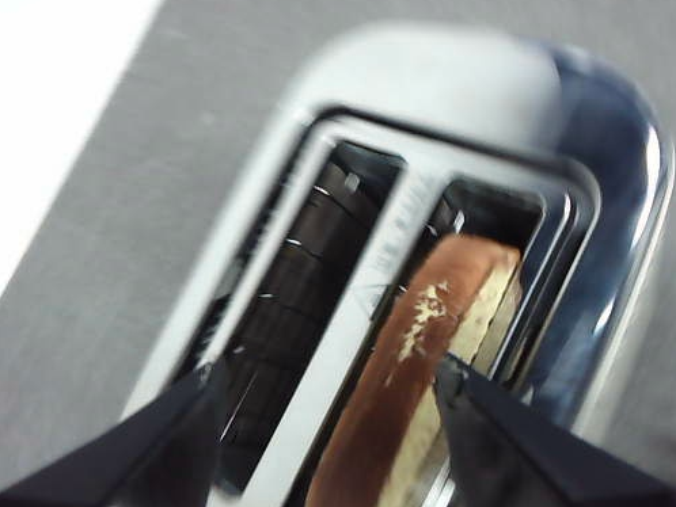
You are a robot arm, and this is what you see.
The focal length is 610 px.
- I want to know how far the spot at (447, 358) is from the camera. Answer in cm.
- about 13.7 cm
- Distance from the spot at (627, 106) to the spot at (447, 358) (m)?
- about 0.127 m
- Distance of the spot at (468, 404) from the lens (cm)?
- about 10.9 cm
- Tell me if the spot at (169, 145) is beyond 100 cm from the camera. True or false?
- false
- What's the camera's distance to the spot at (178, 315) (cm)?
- about 26.5 cm
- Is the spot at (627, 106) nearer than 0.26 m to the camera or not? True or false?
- true
